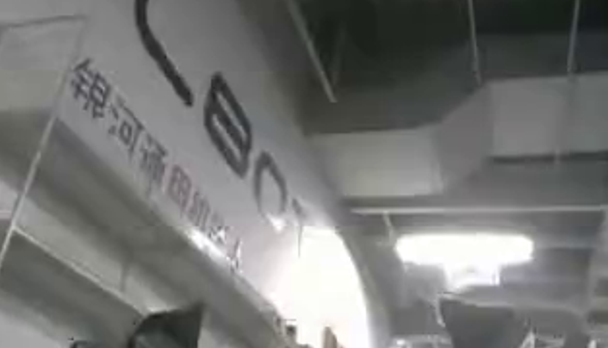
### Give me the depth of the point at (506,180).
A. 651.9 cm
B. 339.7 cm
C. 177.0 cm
A.

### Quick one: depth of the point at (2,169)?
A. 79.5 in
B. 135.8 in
A.

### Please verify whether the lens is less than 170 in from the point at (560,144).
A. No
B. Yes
A.

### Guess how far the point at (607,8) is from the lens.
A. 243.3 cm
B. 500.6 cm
B.

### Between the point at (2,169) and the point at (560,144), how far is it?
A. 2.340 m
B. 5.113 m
B.

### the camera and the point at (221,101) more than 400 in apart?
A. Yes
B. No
B.

